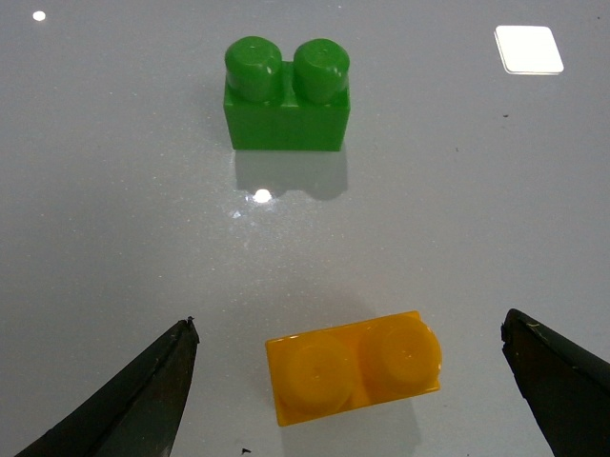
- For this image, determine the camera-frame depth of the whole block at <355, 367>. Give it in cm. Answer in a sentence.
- Seen from the camera, the whole block at <355, 367> lies at a depth of 13.3 centimeters.
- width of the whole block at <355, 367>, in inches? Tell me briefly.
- The whole block at <355, 367> is roughly 1.2 inches across.
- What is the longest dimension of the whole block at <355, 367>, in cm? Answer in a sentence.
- The overall length of the whole block at <355, 367> works out to 6.0 centimeters.
